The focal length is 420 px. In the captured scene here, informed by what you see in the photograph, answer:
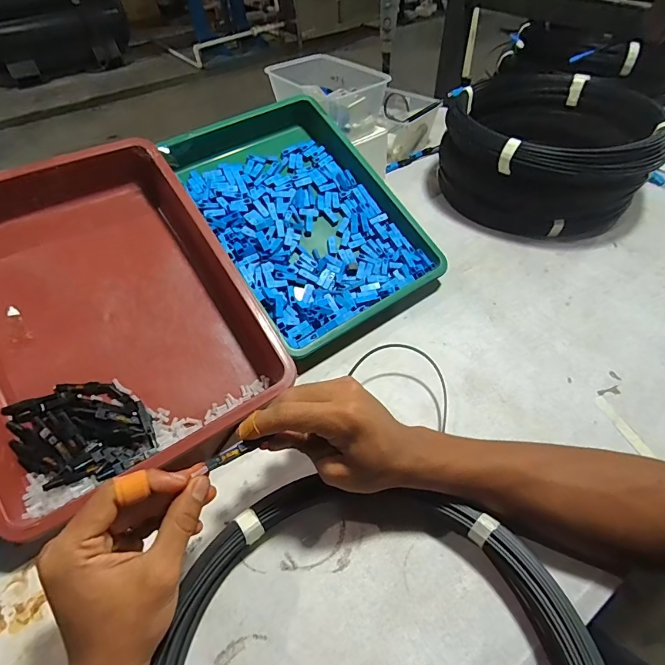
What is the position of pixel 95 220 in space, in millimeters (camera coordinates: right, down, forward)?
(-277, -131, 486)

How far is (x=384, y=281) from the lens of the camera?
0.512m

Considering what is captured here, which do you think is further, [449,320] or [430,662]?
[449,320]

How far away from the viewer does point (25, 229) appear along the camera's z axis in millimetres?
464

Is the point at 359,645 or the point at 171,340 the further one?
the point at 171,340

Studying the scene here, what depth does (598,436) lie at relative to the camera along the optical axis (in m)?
0.381

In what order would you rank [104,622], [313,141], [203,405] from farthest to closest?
[313,141], [203,405], [104,622]

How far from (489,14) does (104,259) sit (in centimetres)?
85.4

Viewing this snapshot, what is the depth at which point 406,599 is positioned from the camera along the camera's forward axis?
0.992 feet

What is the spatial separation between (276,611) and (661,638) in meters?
0.942

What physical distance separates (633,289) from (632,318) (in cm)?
5.1

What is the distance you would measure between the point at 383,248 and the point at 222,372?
254 millimetres

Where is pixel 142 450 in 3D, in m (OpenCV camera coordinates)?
(-0.175, 0.108, 0.380)

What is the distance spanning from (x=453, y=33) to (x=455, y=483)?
87.5 cm

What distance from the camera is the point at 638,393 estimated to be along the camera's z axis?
0.407m

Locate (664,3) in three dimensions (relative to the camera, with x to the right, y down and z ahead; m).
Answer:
(0.438, -0.435, 0.563)

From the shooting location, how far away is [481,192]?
0.581 m

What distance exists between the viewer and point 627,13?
0.602 m

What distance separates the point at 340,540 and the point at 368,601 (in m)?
0.047

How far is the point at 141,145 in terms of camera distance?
47.8cm

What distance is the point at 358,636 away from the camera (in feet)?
0.947

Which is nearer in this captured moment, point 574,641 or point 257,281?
point 574,641

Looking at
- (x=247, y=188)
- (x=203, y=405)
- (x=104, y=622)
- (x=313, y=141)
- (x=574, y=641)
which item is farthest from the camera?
(x=313, y=141)
